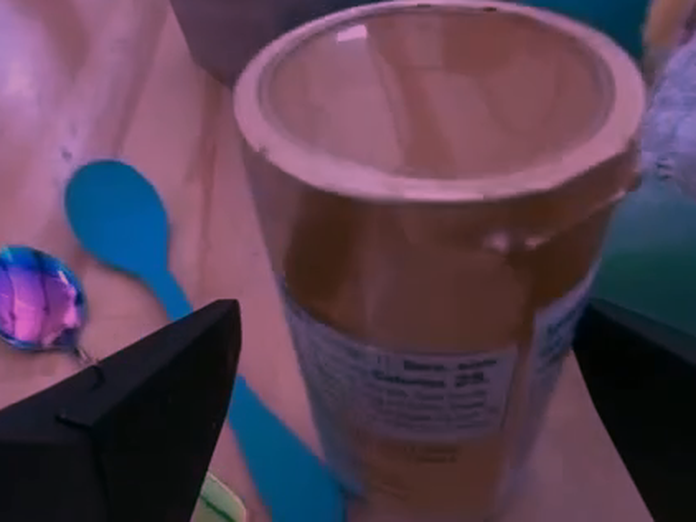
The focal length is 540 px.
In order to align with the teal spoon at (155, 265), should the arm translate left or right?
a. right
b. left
b.
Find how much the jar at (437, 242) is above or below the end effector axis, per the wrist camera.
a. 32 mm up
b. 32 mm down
a.
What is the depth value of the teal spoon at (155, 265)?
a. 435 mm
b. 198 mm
b.
